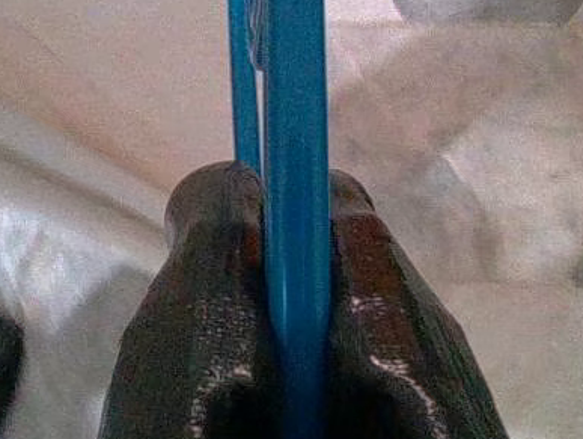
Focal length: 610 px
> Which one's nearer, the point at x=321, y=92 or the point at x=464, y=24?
The point at x=321, y=92 is the nearer one.
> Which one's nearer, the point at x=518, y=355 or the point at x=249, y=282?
The point at x=249, y=282 is the nearer one.
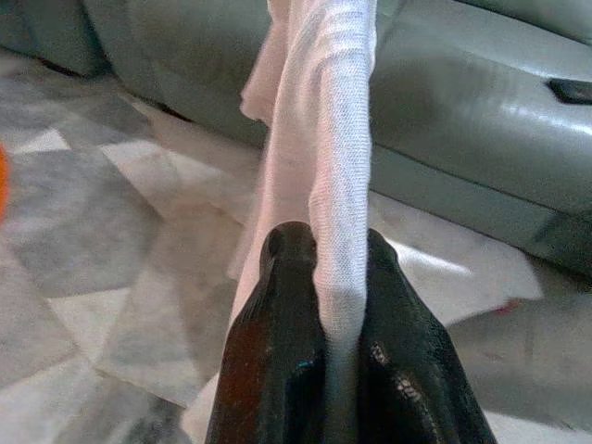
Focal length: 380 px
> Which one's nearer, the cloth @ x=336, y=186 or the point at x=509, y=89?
The cloth @ x=336, y=186 is the nearer one.
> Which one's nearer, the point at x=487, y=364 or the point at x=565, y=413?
The point at x=565, y=413 is the nearer one.
